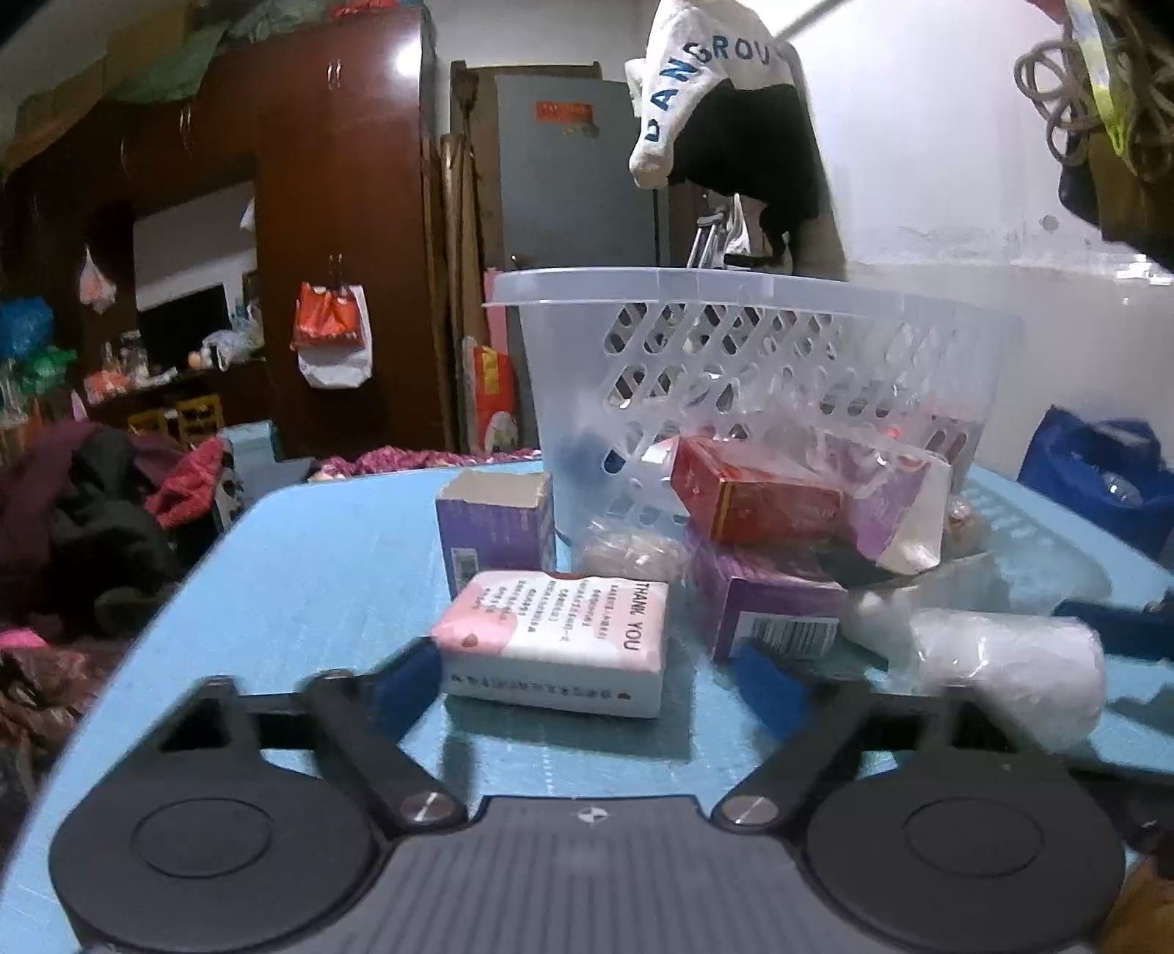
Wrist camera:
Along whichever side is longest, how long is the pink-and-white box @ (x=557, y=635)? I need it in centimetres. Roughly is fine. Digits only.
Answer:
6
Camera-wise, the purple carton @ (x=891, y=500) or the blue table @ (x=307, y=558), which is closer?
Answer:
purple carton
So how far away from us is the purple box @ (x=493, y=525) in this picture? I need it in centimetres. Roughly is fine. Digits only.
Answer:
20
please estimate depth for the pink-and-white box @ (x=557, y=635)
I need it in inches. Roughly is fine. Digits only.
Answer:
6
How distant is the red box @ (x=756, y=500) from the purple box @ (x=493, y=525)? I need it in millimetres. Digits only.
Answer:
94
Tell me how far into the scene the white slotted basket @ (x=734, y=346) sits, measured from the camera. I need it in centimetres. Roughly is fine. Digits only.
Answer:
22
